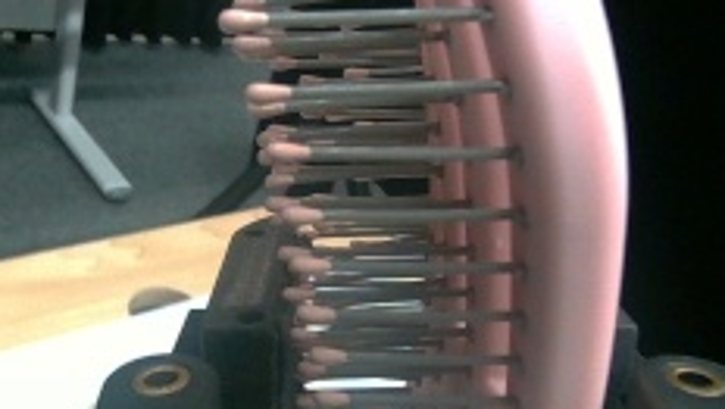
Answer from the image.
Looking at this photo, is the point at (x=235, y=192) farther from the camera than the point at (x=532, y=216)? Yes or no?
yes
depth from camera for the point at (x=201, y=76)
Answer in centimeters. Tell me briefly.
230.4 centimetres, roughly.
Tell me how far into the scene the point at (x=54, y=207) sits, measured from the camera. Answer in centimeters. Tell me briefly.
Around 146.7 centimetres.
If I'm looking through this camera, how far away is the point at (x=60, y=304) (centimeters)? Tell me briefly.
About 42.2 centimetres from the camera.
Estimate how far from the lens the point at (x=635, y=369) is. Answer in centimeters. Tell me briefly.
7.8 centimetres, roughly.
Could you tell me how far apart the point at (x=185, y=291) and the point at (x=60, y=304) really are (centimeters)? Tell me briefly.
It's about 8.5 centimetres.
